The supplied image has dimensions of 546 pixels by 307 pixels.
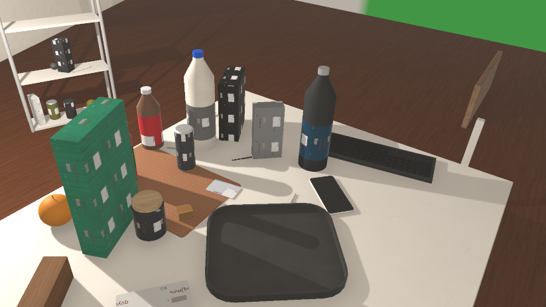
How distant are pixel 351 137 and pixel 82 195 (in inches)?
33.95

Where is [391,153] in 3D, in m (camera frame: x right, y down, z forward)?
(0.372, 0.000, 1.340)

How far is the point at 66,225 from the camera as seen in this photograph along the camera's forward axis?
103.1cm

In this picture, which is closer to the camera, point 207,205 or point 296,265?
point 296,265

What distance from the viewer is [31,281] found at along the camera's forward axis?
32.01 inches

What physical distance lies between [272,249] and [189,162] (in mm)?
381

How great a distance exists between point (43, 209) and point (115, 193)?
0.193m

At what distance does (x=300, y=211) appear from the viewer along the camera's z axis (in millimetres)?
1110

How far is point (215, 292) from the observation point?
0.870m

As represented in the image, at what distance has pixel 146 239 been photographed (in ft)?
3.234

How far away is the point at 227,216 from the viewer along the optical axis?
1.081 metres

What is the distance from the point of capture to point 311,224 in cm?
107.2

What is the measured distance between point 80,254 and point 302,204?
0.547 metres

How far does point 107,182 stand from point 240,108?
561 mm

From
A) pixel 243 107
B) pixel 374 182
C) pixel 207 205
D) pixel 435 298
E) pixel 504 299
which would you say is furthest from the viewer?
pixel 504 299

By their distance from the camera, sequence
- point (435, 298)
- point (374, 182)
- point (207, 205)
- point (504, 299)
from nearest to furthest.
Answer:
point (435, 298) → point (207, 205) → point (374, 182) → point (504, 299)

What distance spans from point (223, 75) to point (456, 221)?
79.2 cm

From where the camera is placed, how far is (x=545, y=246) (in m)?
2.057

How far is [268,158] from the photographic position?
1312 millimetres

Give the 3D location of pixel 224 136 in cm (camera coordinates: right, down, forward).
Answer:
(-15.8, -5.6, 137.5)

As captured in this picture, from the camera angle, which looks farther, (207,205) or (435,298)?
(207,205)

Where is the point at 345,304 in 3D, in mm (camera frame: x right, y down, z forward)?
(150, 314, 882)

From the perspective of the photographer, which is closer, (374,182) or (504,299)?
(374,182)
